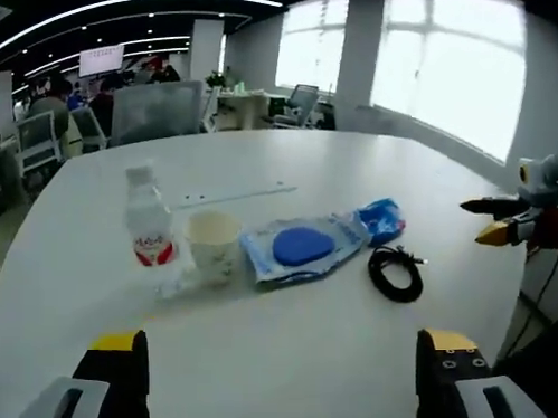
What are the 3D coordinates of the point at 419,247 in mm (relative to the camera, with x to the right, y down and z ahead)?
(266, 71, 388)

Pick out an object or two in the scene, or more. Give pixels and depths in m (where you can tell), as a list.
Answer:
- clear water bottle [150, 233]
- coiled black cable [396, 273]
- clear ruler [234, 195]
- blue tissue pack [382, 219]: 0.439 m
- white paper cup [211, 244]: 0.273 m

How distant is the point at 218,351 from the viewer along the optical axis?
8.92 inches

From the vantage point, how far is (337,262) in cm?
34.9

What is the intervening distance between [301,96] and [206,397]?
9.404 feet

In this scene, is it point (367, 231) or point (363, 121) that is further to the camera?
point (363, 121)

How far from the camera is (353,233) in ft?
1.353

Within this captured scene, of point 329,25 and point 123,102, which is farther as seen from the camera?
point 329,25

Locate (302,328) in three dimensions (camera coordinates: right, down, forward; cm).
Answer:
(2.7, 14.3, 25.9)

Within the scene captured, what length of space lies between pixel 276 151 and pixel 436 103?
2010 mm

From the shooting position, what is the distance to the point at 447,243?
0.401 meters

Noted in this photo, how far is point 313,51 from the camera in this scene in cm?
309.4

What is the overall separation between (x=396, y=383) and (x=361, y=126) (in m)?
2.879

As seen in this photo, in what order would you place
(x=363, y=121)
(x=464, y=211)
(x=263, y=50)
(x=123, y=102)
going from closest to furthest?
(x=464, y=211), (x=123, y=102), (x=363, y=121), (x=263, y=50)

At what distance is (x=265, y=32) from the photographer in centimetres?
403.5

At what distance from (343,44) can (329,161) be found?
2852 millimetres

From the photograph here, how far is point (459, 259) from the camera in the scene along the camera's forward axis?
0.359 meters

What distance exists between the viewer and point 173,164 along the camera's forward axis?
646mm
